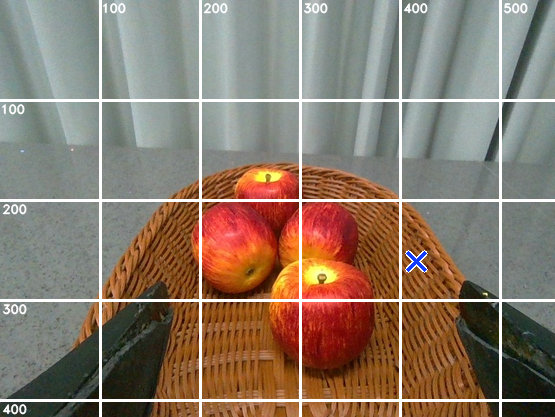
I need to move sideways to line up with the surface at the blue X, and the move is 10 centimetres right.
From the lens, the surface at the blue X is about 28 centimetres away.
